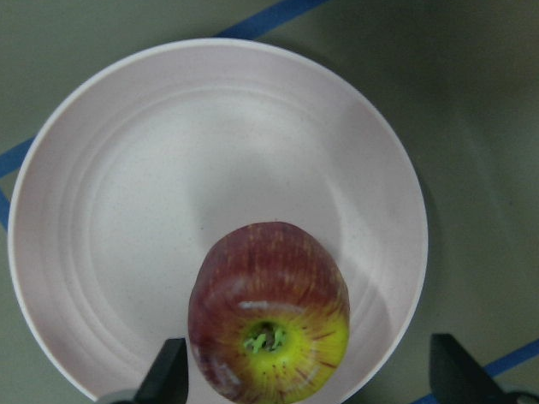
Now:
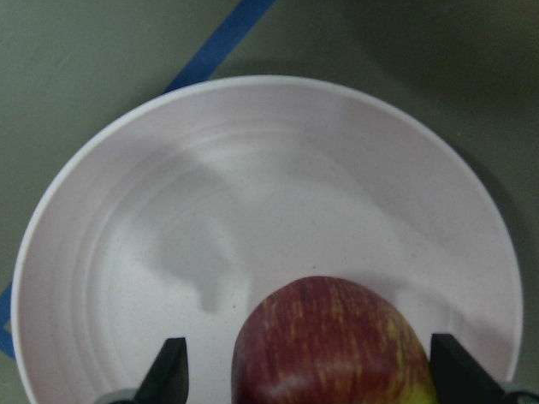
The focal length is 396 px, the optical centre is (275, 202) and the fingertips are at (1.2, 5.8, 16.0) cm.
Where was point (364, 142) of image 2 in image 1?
[348, 134]
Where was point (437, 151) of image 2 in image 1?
[398, 158]
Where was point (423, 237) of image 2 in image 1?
[366, 224]
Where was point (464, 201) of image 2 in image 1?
[405, 205]
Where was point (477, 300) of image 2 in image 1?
[389, 285]
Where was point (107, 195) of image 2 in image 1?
[135, 100]
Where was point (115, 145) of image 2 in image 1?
[159, 63]
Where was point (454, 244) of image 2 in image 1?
[387, 237]
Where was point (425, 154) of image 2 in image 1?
[389, 159]
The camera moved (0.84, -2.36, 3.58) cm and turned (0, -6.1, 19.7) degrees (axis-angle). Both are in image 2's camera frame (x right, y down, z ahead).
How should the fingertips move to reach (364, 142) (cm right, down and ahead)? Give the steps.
Match in image 1: (348, 134)
Lens distortion: small
Without the rotation = (348, 134) rotated by (0, 6.1, -19.7) degrees = (364, 104)
Shift in y = 104 - 142 = -38 px
Pixels from centre = 104 - 202 = -98 px
Depth = (focal length * move down - pixels from centre * move ahead) / shift = (396 * (-2.36) - (-98) * 3.58) / (-38) = (-934.56 - (-350.84)) / (-38) = -583.72 / (-38) = 15.4 cm
Right of the camera = (x - centre x) * depth / focal length = (364 - 275) * 15.4 / 396 = 3.5 cm
Down from the camera = (y - centre y) * depth / focal length = (142 - 202) * 15.4 / 396 = -2.3 cm
Offset = (right, down, depth) - fingertips = (3.5, -2.3, 15.4) - (1.2, 5.8, 16.0) = (2.3, -8.1, -0.6) cm
Between the fingers? no
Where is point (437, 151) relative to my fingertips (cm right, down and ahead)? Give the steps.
Match in image 1: (398, 158)
Lens distortion: small
Without the rotation = (398, 158) rotated by (0, 6.1, -19.7) degrees = (422, 109)
Shift in y = 109 - 151 = -42 px
Pixels from centre = 109 - 202 = -93 px
Depth = (focal length * move down - pixels from centre * move ahead) / shift = (396 * (-2.36) - (-93) * 3.58) / (-42) = (-934.56 - (-332.94)) / (-42) = -601.62 / (-42) = 14.3 cm
Right of the camera = (x - centre x) * depth / focal length = (437 - 275) * 14.3 / 396 = 5.8 cm
Down from the camera = (y - centre y) * depth / focal length = (151 - 202) * 14.3 / 396 = -1.8 cm
Offset = (right, down, depth) - fingertips = (5.8, -1.8, 14.3) - (1.2, 5.8, 16.0) = (4.6, -7.6, -1.7) cm
Between the fingers? no
